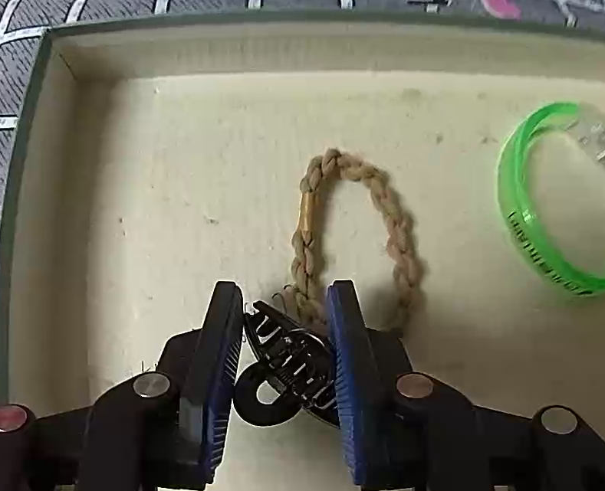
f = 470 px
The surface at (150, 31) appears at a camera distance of 13.8 centimeters.
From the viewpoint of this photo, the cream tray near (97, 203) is 15.0 centimeters away.
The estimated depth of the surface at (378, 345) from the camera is 9.5 centimeters.
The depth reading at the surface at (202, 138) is 15.9 centimeters.
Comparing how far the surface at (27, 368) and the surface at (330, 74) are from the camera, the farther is the surface at (330, 74).
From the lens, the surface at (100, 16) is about 16.9 centimeters away.
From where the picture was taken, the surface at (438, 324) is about 14.9 centimeters away.
